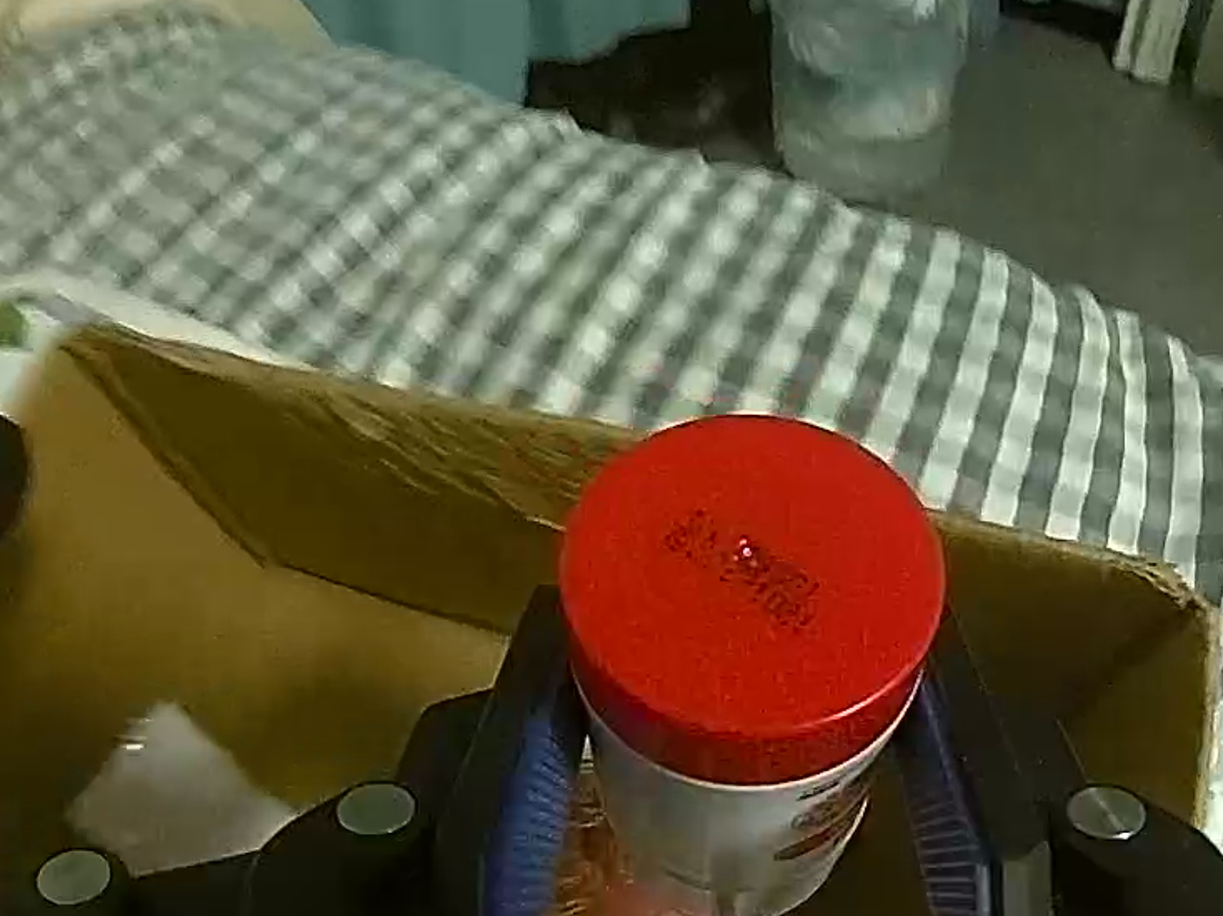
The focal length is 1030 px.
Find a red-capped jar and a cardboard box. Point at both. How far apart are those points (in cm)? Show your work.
Red-capped jar: at (753, 570), depth ≈ 9.3 cm
Cardboard box: at (290, 555), depth ≈ 24.5 cm
Gap across the image ≈ 12.2 cm
Depth gap = 24.5 − 9.3 = 15.2 cm
Distance = √(gap across the image² + depth gap²) = √(12.2² + 15.2²) = 19.5 cm
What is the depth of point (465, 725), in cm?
8.9
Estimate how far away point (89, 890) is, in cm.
6.1
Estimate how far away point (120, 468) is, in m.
0.19
